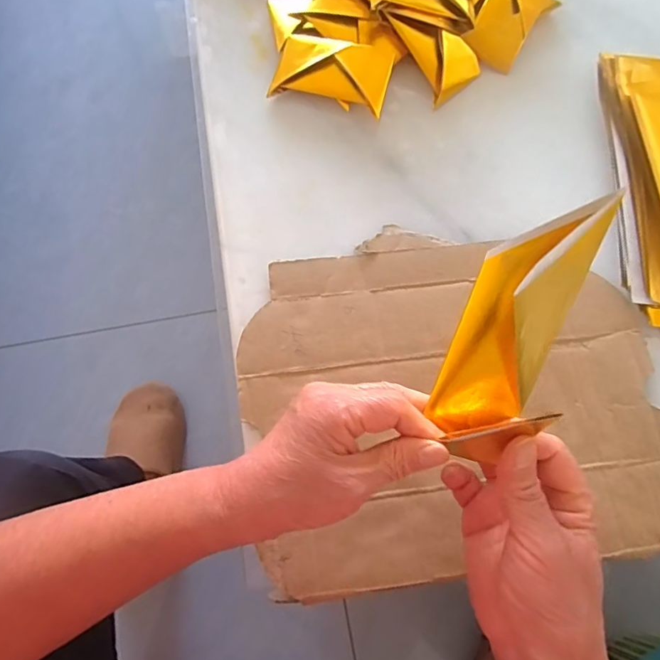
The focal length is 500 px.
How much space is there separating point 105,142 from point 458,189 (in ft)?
2.61

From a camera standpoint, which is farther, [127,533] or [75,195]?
[75,195]

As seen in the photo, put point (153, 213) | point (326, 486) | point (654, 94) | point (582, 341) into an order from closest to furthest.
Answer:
point (326, 486), point (582, 341), point (654, 94), point (153, 213)

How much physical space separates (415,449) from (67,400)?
0.71 m

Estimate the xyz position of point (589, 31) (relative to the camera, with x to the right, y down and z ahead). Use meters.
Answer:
(0.260, -0.298, 0.487)

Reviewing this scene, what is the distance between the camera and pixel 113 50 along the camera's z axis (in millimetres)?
1024

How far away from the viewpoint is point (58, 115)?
3.209ft

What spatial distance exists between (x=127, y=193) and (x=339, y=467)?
805mm

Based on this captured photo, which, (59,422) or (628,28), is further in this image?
(59,422)

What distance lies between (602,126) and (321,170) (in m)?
0.26

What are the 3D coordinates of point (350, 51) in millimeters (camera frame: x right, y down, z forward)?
(19, -254, 441)

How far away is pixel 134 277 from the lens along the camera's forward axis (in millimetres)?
857

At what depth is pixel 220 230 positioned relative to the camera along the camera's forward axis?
0.42 metres

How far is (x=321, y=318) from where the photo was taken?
1.284 ft

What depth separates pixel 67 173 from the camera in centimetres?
92.7

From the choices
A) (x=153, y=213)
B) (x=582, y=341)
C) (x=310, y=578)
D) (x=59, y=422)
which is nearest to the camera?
(x=310, y=578)

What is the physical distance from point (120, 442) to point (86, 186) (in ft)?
1.60

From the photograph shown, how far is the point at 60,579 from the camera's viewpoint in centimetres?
25.6

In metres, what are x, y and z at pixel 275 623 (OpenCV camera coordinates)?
(-0.078, 0.417, 0.734)

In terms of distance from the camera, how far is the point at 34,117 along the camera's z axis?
0.97 meters

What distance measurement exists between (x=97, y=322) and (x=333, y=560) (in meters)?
0.65

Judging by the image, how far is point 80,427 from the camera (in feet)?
2.63
